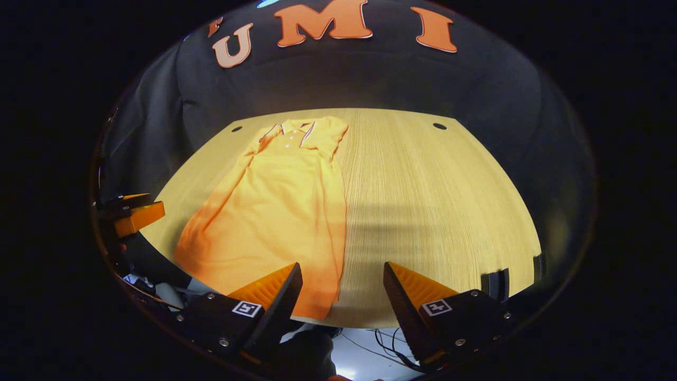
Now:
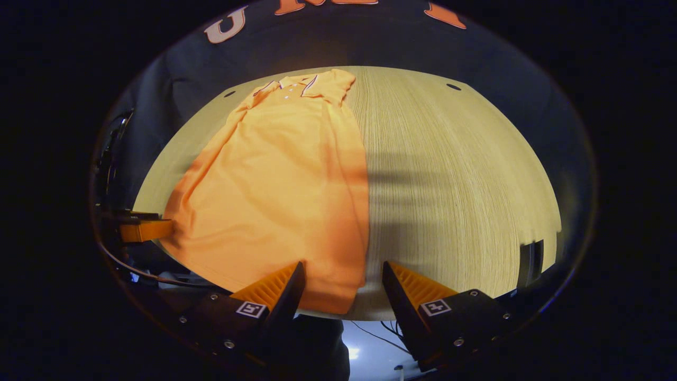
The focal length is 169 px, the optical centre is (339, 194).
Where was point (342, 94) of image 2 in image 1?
[334, 147]
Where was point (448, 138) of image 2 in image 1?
[421, 188]
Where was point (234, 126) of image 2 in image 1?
[242, 170]
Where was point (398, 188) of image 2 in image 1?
[369, 235]
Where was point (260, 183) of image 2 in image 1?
[266, 227]
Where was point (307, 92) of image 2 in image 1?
[304, 142]
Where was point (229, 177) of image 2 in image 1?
[240, 219]
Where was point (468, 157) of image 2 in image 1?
[436, 204]
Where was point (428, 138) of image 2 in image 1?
[401, 190]
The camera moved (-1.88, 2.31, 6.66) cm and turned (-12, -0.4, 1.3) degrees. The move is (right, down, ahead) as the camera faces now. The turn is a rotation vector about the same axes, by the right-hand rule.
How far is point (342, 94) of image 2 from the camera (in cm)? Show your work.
Match in image 1: (334, 147)
Lens distortion: too large to triangulate
Estimated depth ≈ 28.3 cm
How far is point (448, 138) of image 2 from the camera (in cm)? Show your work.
Match in image 1: (421, 188)
Lens distortion: too large to triangulate
Estimated depth ≈ 21.1 cm
